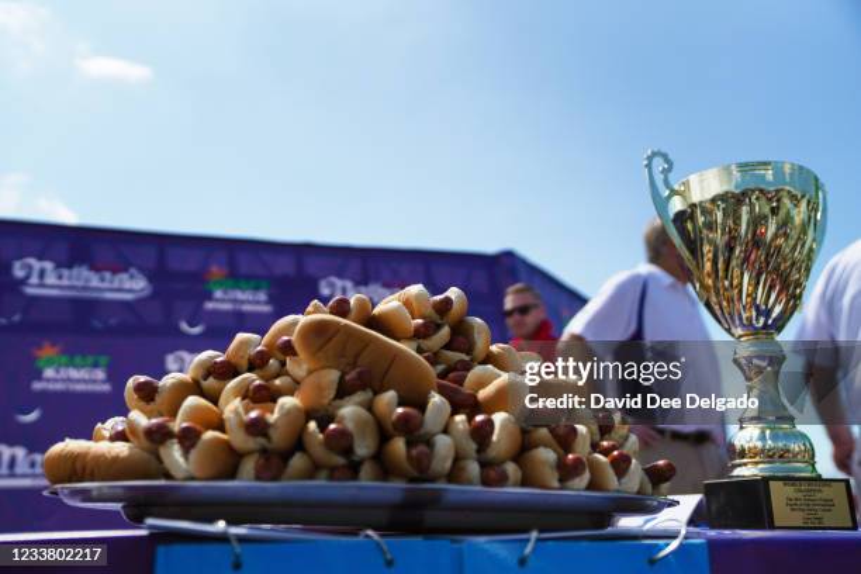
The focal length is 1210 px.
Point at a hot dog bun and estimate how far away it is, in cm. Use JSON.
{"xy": [365, 353], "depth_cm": 130.4}
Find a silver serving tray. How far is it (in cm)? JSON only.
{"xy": [362, 505], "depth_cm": 120.3}
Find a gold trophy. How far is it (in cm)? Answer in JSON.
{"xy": [751, 305], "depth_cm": 165.1}
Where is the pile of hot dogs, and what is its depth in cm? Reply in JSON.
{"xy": [356, 408], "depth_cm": 124.9}
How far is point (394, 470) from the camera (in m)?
1.240
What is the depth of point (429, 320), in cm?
146.8
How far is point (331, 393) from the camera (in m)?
1.273
